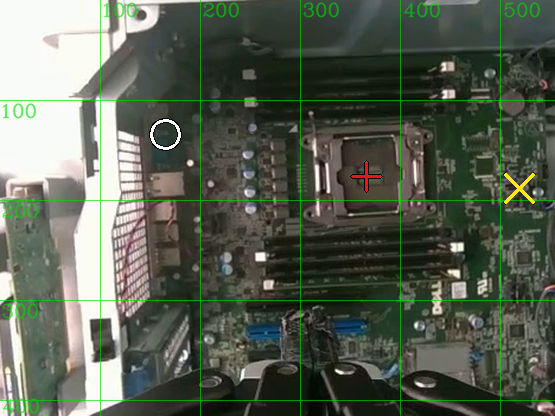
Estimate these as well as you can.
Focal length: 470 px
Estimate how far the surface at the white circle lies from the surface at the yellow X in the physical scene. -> About 27.3 cm.
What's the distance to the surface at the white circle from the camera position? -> About 35.0 cm.
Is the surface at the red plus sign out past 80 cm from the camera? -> No.
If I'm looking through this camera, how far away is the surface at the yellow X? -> About 35.3 cm.
